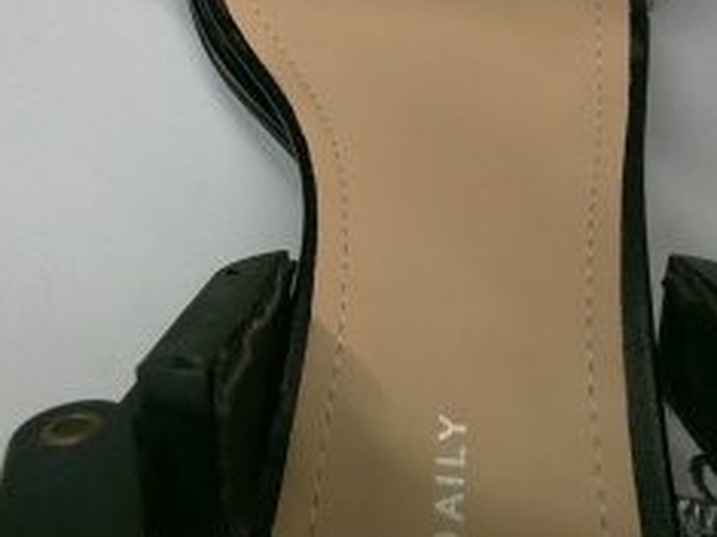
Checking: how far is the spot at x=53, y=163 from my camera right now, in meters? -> around 0.14 meters
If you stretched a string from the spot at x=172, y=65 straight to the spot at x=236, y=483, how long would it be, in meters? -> around 0.09 meters
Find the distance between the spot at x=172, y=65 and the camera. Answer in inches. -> around 5 inches
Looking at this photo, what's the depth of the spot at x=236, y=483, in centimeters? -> around 7 centimeters
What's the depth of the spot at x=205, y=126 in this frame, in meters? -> around 0.13 meters
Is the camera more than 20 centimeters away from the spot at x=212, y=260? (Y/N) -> N
